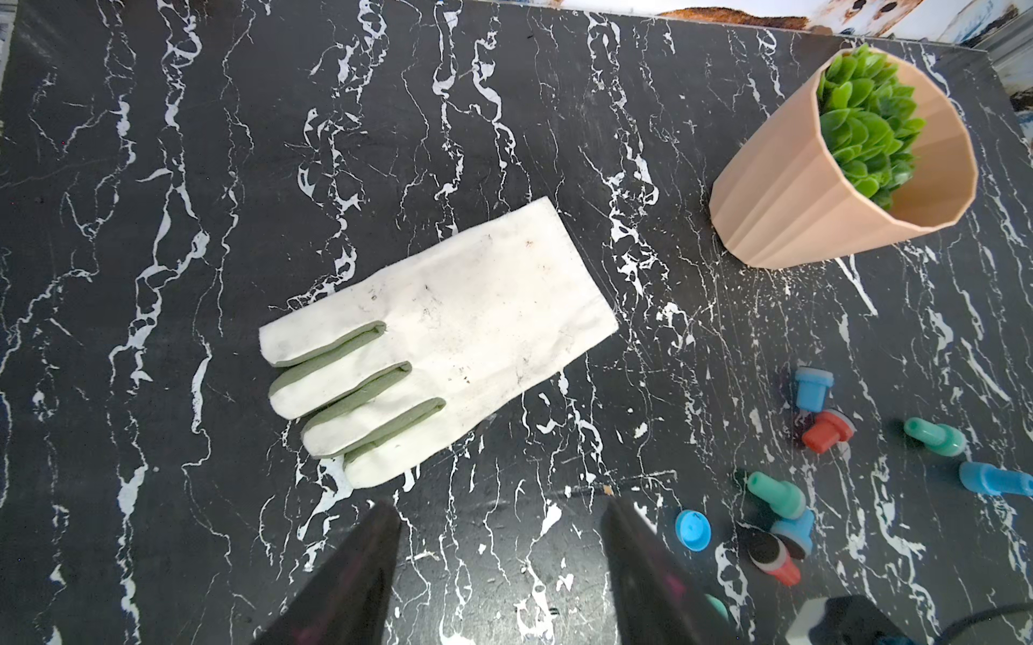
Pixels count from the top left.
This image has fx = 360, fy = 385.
Operator: If this photo is mirrored horizontally, which side of the blue cap at (690, 525) will the white glove be on, left or right?
Robot: right
Operator: Suppose the plant pot at (791, 216) gets nudged to the left in the picture; would it end up more centred?
Robot: yes
Operator: A cursor meant for the white glove was placed on the blue cap at (690, 525) by mistake. Which direction, as seen in this photo, corrects it: right or left?
Robot: left
Operator: Taking image rows numbered from the bottom, is the row of the white glove minus the row of the blue cap at (690, 525) negative or positive?
Robot: positive
